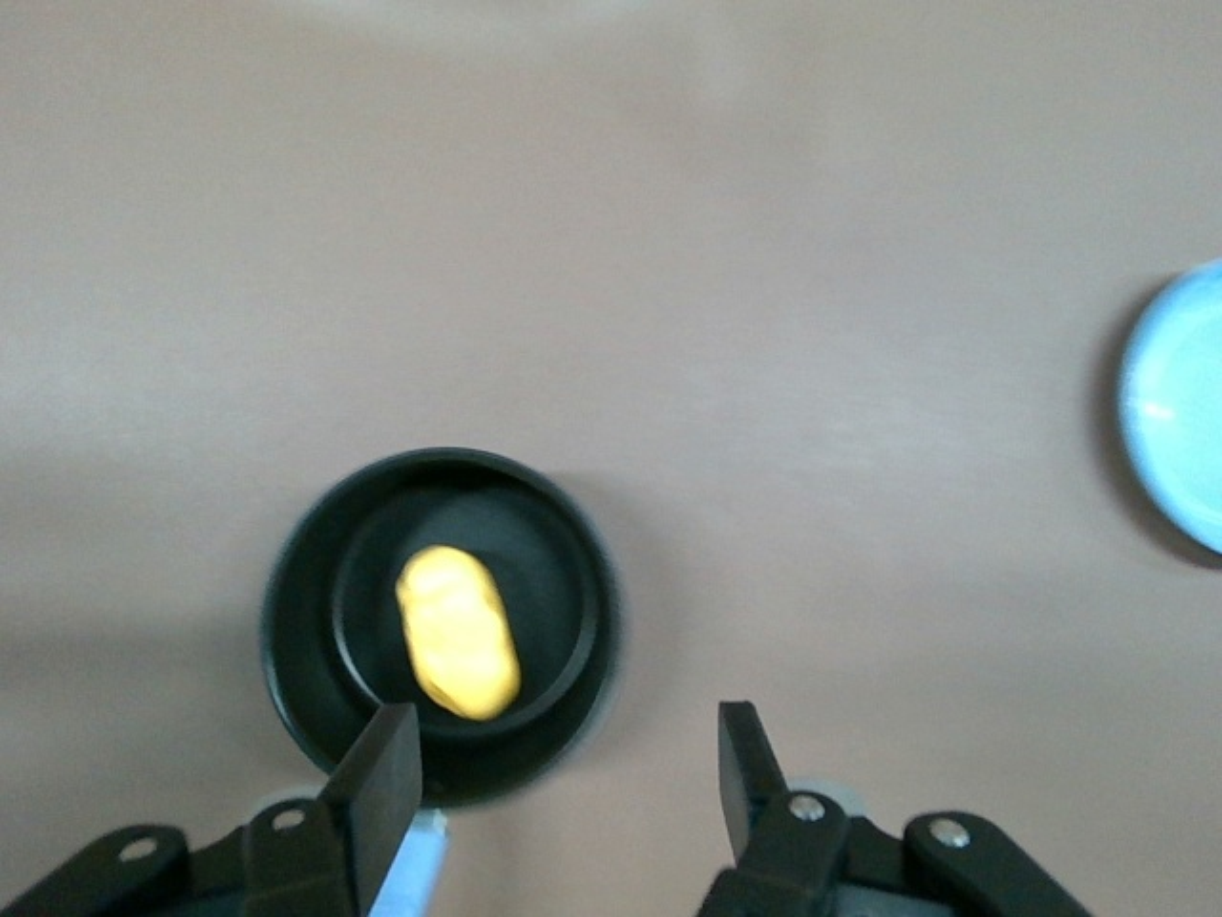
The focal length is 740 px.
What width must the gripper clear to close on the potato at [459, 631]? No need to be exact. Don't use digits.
five centimetres
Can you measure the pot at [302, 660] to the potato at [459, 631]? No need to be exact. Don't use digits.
eight centimetres
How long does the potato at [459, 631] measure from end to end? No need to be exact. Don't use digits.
nine centimetres
